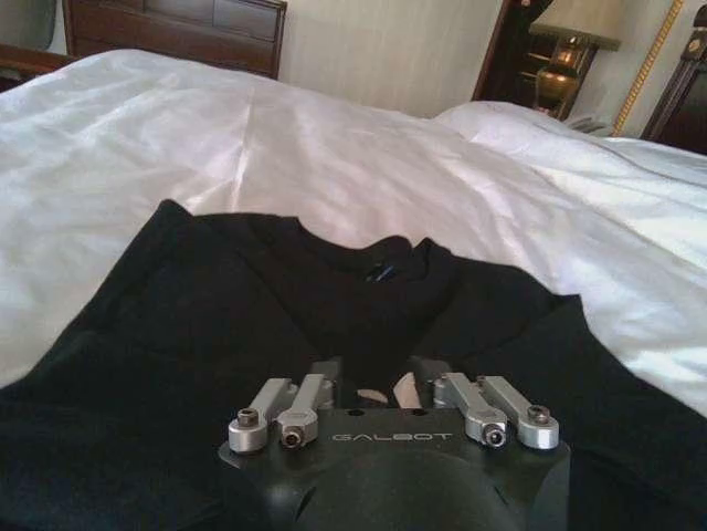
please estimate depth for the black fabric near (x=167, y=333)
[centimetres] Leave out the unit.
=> 26.6
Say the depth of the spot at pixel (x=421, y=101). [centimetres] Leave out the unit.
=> 336.4
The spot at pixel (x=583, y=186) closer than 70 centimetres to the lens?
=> no
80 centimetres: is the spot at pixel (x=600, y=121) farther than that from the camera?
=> yes
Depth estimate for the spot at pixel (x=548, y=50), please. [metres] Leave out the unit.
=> 3.114
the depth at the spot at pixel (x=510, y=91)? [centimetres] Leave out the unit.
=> 331.1
